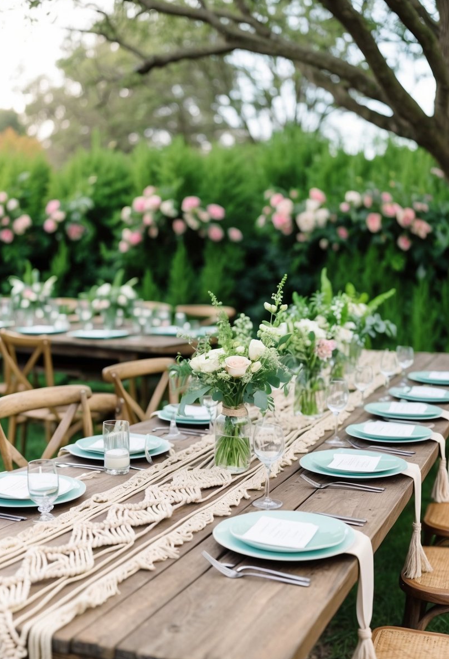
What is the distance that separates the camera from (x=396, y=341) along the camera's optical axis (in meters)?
6.04

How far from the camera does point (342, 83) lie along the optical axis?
5.16 metres

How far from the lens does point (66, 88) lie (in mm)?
20046

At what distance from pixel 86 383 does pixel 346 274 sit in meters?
2.97

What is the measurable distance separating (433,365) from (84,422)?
205 cm

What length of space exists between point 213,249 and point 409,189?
1.89 metres

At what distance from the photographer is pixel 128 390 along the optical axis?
642 centimetres

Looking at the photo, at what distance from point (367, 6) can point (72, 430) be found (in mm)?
3211

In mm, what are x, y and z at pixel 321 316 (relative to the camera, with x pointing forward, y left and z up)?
(3017, -395, 53)

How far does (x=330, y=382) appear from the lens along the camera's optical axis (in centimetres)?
244

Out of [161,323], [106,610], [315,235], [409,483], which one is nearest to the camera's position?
[106,610]

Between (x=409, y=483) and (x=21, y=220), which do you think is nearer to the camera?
(x=409, y=483)

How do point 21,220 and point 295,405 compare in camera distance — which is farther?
point 21,220

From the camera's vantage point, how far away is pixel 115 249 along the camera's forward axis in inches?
295

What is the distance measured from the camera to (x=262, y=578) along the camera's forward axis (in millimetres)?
1447

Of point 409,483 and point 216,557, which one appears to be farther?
point 409,483

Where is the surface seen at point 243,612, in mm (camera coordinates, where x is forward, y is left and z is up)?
(1303, -33, -499)

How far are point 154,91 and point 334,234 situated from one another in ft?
41.5

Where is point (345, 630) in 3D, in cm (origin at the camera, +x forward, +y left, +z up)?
(296, -48, -120)

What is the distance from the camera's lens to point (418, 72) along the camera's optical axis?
5.55 metres

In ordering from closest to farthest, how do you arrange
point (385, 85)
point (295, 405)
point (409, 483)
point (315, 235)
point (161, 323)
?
point (409, 483) < point (295, 405) < point (385, 85) < point (161, 323) < point (315, 235)

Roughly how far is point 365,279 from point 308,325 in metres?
3.48

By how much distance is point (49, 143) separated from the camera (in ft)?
75.7
